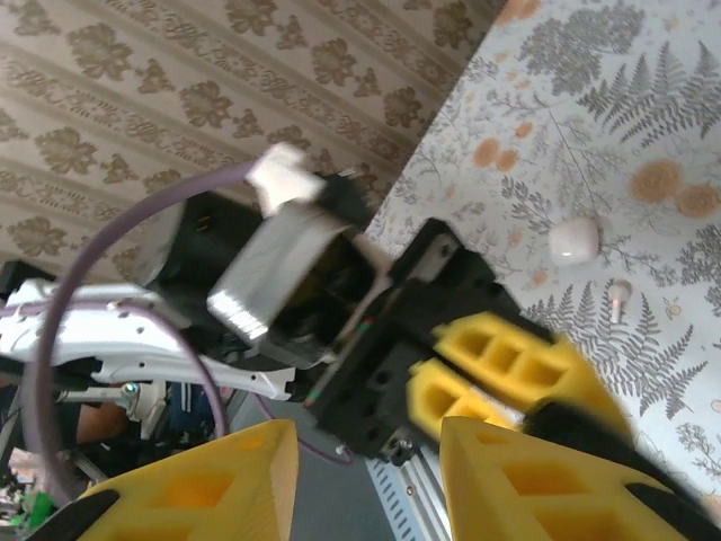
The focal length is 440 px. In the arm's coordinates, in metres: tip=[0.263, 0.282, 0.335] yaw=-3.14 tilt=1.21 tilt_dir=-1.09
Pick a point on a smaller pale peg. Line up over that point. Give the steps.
Smaller pale peg: at (619, 293)
Spot straight below the gripper: right of the picture
Offset right in the picture: about -0.045 m
Offset up in the picture: about 0.156 m
Picture right, in the arm's axes = (cos(yaw), sin(yaw)) = (cos(-3.14), sin(-3.14)) = (-1.000, -0.002)
Picture up, in the arm's axes = (-sin(yaw), cos(yaw)) = (0.002, -1.000)
Move = offset right * picture right + offset up * picture up = -0.045 * (-1.000, -0.002) + 0.156 * (0.002, -1.000) = (0.045, -0.156) m
Target = tip + move = (0.263, 0.282) + (0.045, -0.156) = (0.308, 0.126) m
Distance to move = sqrt(0.045^2 + (-0.156)^2) = 0.162 m
Already lined up (within 0.02 m)? 0.162 >= 0.02, so no
